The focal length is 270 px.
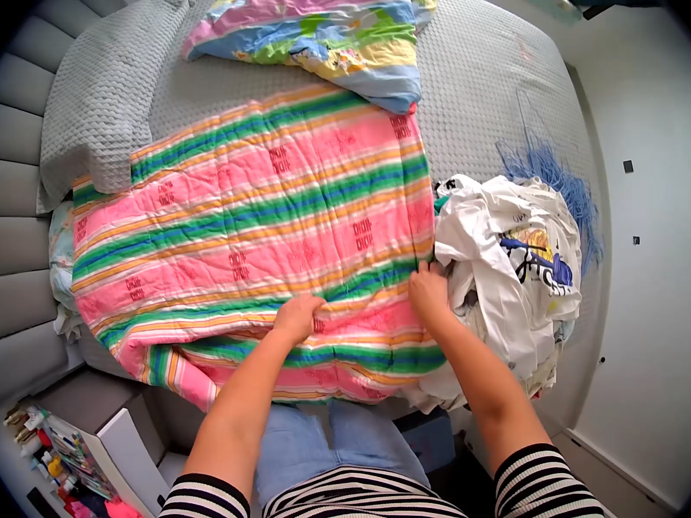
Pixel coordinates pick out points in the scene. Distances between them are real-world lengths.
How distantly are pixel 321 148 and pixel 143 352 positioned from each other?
663mm

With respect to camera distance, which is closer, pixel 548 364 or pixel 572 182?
pixel 548 364

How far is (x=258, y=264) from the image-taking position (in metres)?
0.576

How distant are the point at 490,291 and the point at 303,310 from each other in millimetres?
357

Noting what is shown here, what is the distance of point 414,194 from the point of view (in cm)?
57.8

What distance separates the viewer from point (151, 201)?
514mm

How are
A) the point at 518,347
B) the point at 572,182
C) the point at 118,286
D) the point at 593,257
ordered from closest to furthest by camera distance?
1. the point at 518,347
2. the point at 118,286
3. the point at 572,182
4. the point at 593,257

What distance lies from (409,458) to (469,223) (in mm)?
495

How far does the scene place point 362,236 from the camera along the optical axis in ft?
1.918

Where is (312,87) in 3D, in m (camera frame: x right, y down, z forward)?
(-0.082, -0.422, 0.555)

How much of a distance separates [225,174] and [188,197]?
0.346 ft

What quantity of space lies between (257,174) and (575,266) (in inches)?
31.13

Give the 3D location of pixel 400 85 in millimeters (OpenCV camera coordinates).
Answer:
(124, -399, 507)

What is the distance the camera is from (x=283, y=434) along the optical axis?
18.82 inches

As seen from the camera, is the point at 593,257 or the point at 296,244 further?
the point at 593,257

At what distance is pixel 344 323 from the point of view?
602 millimetres

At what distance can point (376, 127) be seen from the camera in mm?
577

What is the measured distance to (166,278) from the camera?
54.6cm

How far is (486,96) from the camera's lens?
0.619 meters

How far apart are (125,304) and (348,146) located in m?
0.678

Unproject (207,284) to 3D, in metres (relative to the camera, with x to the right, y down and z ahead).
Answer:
(-0.325, 0.057, 0.568)

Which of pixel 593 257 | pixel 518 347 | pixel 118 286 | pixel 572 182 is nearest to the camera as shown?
pixel 518 347

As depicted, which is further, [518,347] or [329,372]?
[329,372]
